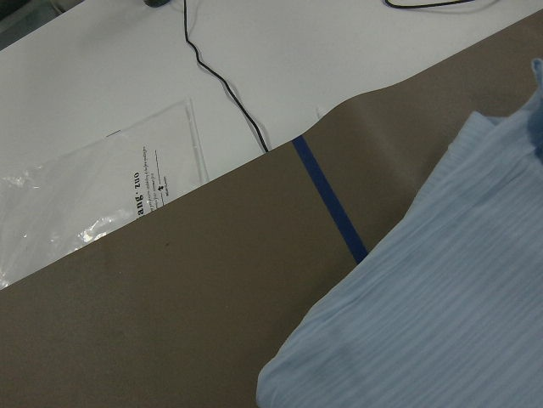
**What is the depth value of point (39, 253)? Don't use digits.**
Fifty-one centimetres.

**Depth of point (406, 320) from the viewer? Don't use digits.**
Twenty-three centimetres.

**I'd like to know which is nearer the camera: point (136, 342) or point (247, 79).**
Point (136, 342).

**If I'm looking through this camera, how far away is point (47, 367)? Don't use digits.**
Thirty-one centimetres.

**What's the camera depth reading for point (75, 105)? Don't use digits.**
Sixty-five centimetres.

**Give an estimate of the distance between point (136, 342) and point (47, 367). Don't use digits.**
Eight centimetres.

